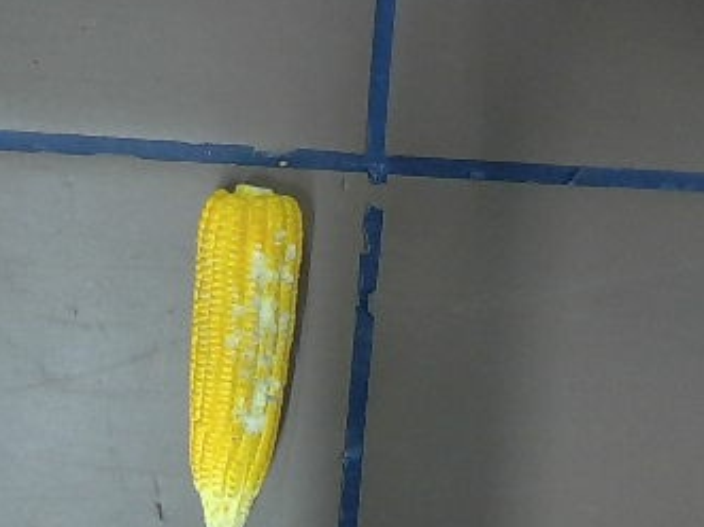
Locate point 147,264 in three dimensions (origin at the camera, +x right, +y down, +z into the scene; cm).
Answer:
(-10.6, 0.0, 50.5)

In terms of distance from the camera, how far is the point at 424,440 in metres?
0.534

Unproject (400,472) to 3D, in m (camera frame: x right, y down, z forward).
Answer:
(0.026, 0.114, 0.536)

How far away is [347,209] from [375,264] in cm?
3.2

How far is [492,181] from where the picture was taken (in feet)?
1.698

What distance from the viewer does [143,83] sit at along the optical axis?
1.614 feet

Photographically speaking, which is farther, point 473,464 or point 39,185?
point 473,464

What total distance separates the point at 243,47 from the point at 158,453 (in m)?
0.217

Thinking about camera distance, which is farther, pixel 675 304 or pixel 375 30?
pixel 675 304

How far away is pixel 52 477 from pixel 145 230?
14.3 centimetres

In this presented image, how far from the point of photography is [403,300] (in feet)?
1.713

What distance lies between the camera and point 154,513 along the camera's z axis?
1.721ft

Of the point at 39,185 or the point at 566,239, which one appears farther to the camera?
the point at 566,239

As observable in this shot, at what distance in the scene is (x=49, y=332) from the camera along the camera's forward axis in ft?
1.656

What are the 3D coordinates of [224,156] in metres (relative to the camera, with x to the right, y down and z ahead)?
(-0.065, -0.055, 0.501)

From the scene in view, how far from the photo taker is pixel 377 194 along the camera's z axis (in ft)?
1.681

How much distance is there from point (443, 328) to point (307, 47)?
0.530ft

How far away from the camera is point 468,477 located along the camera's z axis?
54.0cm

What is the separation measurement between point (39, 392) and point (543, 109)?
30.0cm

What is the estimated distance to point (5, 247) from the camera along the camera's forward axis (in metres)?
0.496

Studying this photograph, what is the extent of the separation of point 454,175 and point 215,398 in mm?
167
